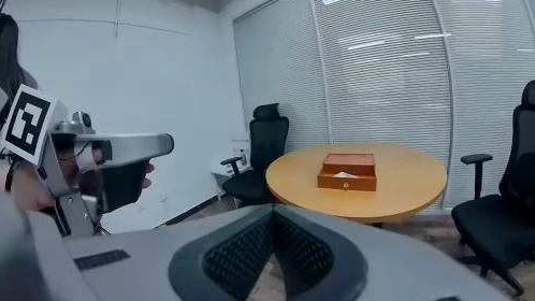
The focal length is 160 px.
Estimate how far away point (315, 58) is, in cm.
153.2
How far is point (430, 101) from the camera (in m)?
1.054
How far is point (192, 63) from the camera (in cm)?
178.6
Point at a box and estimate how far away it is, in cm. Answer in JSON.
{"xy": [359, 166], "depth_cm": 69.9}
